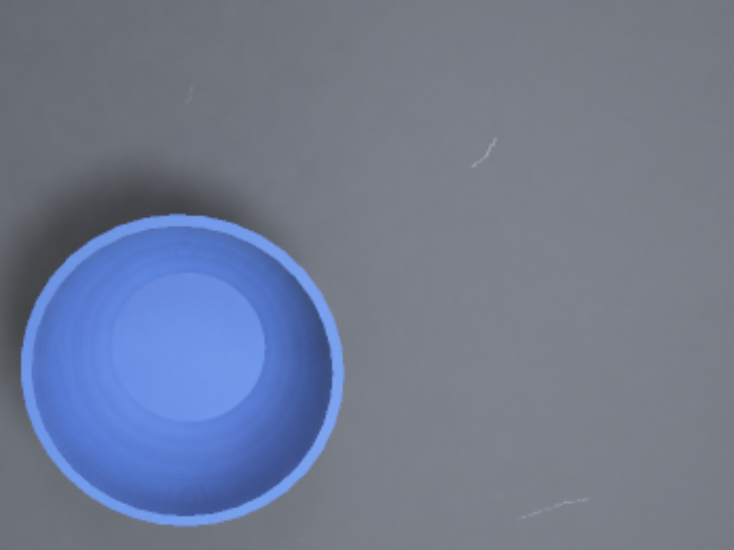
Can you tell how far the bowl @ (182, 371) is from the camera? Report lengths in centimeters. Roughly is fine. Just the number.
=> 32
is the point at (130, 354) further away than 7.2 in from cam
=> Yes.
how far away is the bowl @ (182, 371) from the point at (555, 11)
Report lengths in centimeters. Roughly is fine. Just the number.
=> 15
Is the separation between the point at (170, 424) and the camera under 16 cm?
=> No.
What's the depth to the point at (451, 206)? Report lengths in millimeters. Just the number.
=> 322
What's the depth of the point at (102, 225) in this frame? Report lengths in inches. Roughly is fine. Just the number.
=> 12
